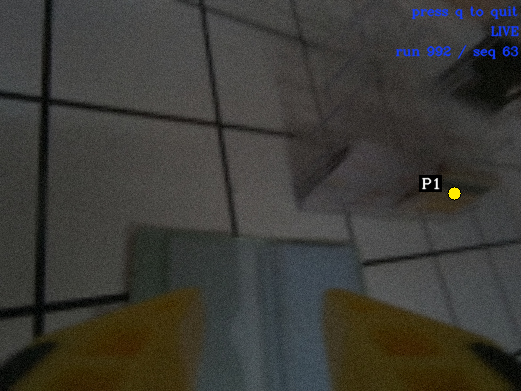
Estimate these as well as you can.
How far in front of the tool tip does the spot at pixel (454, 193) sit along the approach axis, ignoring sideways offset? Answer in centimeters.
approximately 19.5 cm
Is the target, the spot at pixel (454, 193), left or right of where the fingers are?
right
